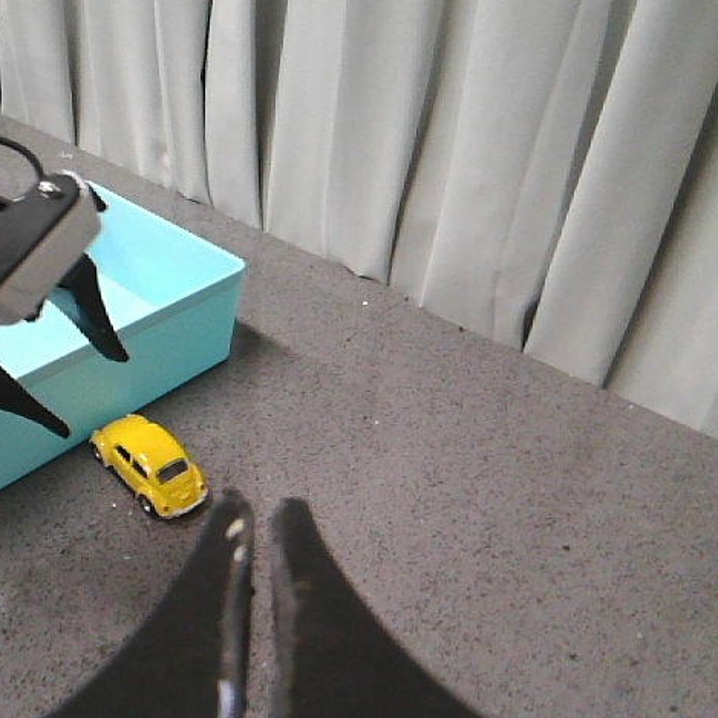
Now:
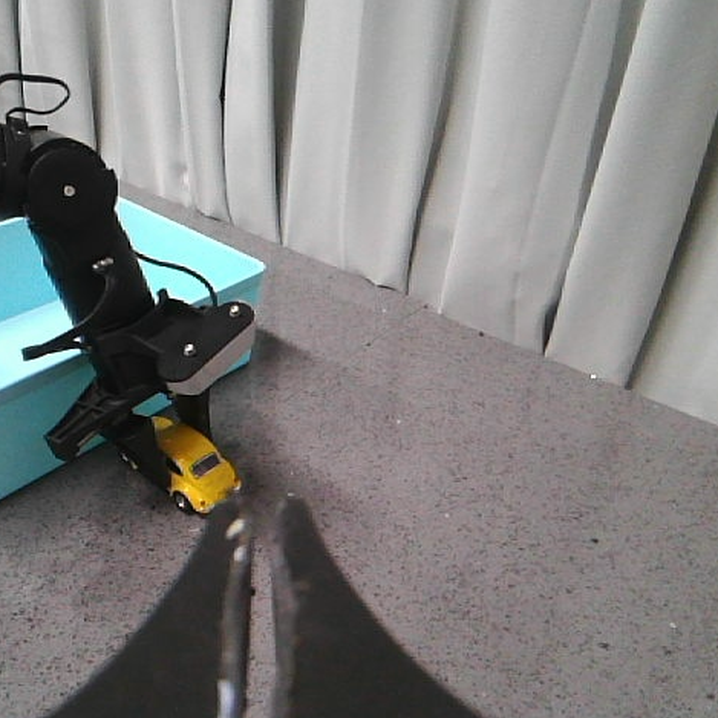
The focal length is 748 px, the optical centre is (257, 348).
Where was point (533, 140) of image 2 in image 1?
[518, 138]
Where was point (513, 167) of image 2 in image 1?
[497, 165]
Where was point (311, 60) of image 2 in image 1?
[295, 45]
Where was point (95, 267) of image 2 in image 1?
moved
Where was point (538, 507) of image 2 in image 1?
[512, 512]
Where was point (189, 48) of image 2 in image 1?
[169, 26]
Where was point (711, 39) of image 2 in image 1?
[700, 44]
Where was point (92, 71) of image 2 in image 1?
[70, 43]
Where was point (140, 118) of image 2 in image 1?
[119, 95]
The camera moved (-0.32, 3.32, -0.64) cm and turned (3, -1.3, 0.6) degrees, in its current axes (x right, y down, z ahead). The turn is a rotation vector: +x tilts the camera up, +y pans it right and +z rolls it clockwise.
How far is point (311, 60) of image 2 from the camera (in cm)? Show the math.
Same point in image 1: (295, 45)
Lens distortion: small
With the camera's turn undone = (295, 45) rotated by (-3, 1.3, -0.6) degrees = (308, 89)
Parallax in y = 89 - 60 = 29 px
Pixels from centre = 89 - 348 = -259 px
Depth = (focal length * move down - pixels from centre * move ahead) / parallax = (748 * 3.32 - (-259) * (-0.64)) / 29 = (2483.36 - 165.76) / 29 = 2317.6 / 29 = 79.9 cm
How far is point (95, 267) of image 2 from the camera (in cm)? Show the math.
Same point in image 1: it moved, so can't triangulate
Depth by eye ~ 44.9 cm
